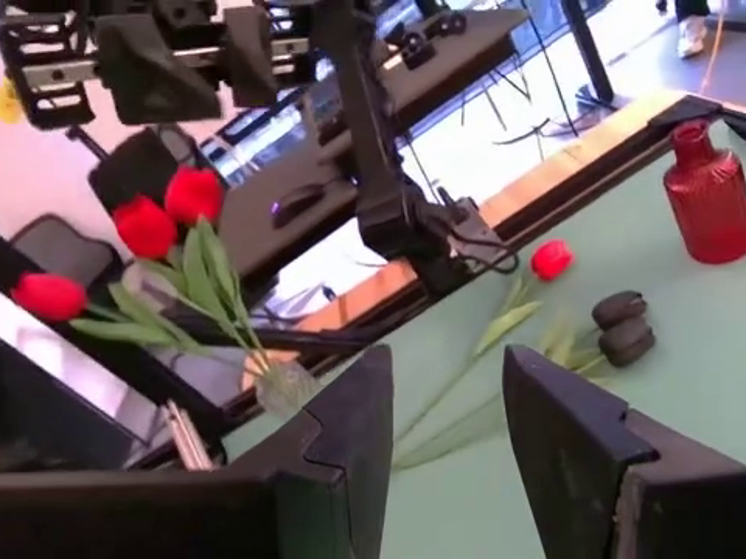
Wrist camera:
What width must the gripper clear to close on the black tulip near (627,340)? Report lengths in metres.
~0.044m
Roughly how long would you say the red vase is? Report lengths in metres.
~0.130m
